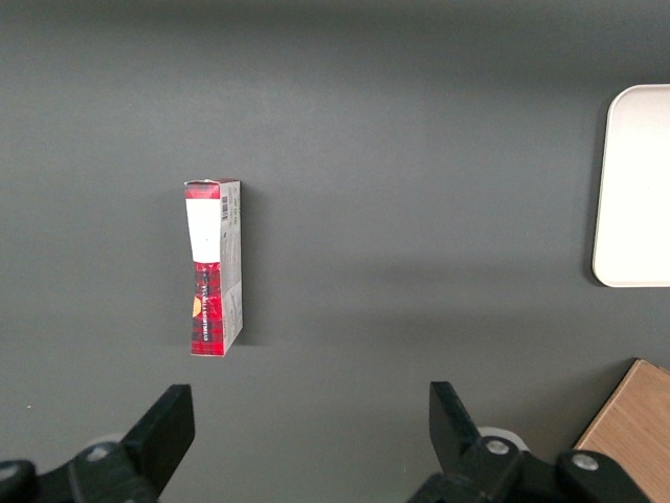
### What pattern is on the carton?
It has a red and black plaid pattern.

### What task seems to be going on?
Possibly picking up a box

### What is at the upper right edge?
A white, round-cornered tray or board

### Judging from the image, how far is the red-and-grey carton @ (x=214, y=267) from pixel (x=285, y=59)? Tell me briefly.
Just about 26.7 cm.

